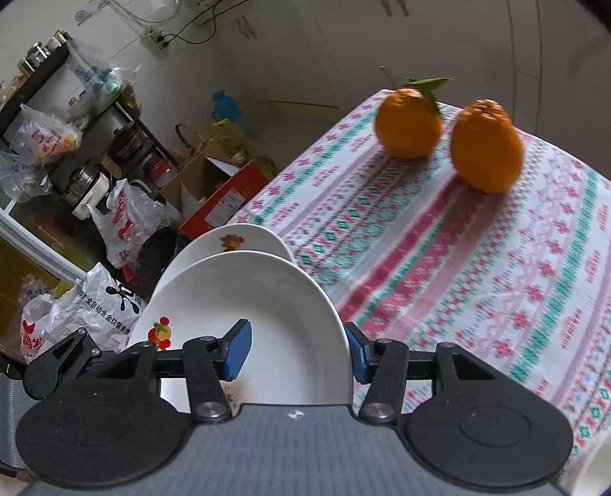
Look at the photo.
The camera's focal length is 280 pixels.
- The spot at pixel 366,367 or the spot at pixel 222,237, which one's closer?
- Closer: the spot at pixel 366,367
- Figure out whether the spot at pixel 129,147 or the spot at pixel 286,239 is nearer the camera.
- The nearer one is the spot at pixel 286,239.
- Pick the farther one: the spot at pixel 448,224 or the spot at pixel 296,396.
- Probably the spot at pixel 448,224.
